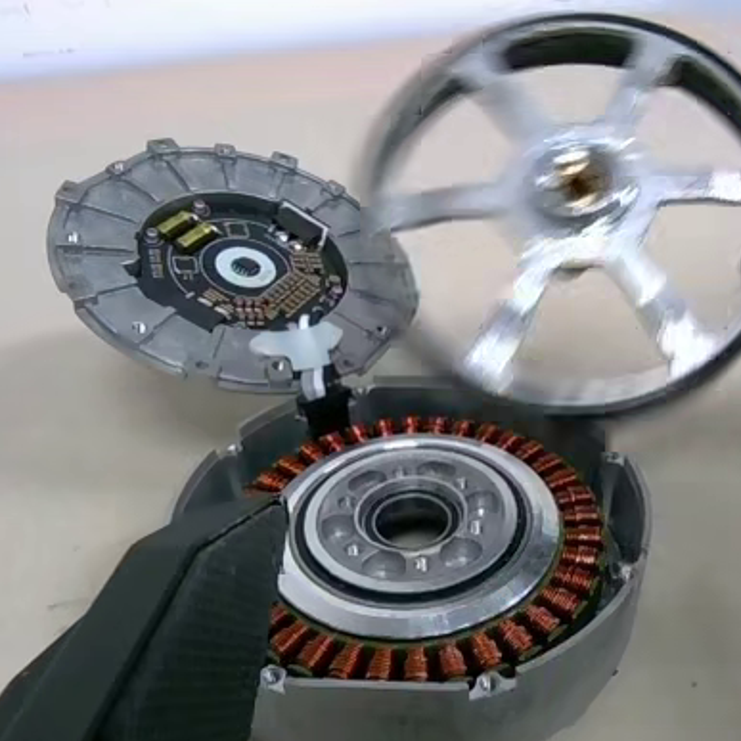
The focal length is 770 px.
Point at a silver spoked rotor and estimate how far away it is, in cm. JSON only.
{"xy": [579, 194], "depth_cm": 15.5}
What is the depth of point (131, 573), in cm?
7.2
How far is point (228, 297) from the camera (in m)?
0.184
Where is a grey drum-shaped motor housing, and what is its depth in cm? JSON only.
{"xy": [399, 728], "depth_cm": 11.4}
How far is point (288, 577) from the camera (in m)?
0.133
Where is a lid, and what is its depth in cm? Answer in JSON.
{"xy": [224, 265], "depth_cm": 19.0}
